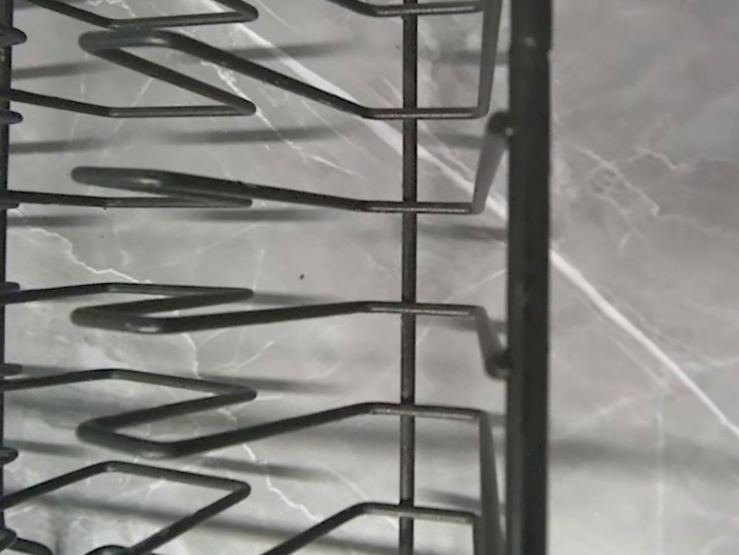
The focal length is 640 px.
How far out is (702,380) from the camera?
6.34 inches

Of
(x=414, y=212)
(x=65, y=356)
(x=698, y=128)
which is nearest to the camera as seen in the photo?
(x=698, y=128)

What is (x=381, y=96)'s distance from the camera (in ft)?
0.663

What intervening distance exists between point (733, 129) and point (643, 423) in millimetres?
80

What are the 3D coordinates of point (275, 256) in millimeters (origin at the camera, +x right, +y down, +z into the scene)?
(-27, -7, 221)

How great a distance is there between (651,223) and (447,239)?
0.061m

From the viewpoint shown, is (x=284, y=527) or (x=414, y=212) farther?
(x=284, y=527)

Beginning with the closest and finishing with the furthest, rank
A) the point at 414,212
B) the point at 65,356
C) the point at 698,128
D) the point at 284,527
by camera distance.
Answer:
1. the point at 698,128
2. the point at 414,212
3. the point at 284,527
4. the point at 65,356

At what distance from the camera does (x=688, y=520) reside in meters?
0.164

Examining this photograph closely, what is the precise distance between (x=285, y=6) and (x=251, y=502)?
154mm

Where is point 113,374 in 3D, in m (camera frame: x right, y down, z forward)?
(-0.086, 0.031, 0.253)

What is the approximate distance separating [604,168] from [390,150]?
0.066 m

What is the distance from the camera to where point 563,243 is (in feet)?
0.582

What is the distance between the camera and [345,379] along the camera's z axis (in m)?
0.211

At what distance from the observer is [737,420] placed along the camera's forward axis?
0.157 m

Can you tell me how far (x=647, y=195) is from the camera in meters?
0.166

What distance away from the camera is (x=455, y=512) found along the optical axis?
7.69 inches

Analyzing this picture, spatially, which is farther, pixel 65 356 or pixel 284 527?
pixel 65 356

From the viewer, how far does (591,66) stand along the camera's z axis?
17.2 centimetres

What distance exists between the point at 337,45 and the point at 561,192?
86mm

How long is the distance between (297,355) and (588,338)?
9.4cm

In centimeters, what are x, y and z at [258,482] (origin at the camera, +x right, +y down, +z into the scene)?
(-3.3, 6.2, 22.7)
